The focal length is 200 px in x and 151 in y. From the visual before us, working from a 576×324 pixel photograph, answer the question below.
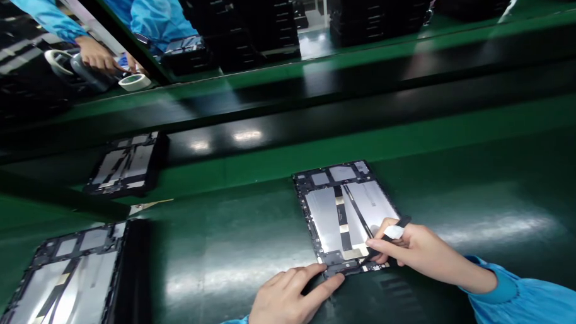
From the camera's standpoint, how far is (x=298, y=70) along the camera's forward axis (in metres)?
0.83

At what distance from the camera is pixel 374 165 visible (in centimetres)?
41.0

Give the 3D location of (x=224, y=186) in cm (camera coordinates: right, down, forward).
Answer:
(-13.7, 7.3, 44.6)

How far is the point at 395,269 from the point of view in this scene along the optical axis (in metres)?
0.24

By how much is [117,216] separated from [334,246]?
45.3cm

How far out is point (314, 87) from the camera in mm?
957

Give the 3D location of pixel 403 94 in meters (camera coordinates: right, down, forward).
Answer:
(0.581, -0.441, 1.021)

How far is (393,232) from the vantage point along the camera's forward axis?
22.7 cm

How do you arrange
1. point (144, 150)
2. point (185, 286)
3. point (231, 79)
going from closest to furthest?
1. point (185, 286)
2. point (144, 150)
3. point (231, 79)

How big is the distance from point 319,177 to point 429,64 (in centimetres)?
99.7

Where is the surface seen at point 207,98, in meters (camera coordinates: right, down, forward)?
(-0.316, -0.328, 0.887)

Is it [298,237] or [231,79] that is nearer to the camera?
[298,237]

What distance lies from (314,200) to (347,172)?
0.319 ft

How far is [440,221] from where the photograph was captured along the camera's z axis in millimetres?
297

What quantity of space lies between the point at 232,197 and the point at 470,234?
1.412 feet

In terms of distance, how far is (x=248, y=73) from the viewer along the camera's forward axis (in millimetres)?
834

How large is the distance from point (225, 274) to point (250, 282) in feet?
0.15

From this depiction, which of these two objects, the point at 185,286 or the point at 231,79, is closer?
the point at 185,286

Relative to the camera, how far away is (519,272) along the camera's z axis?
0.23 metres

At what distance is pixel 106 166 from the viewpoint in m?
0.55

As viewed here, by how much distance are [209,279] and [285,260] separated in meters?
0.13

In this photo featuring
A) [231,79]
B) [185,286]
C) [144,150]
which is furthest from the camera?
[231,79]
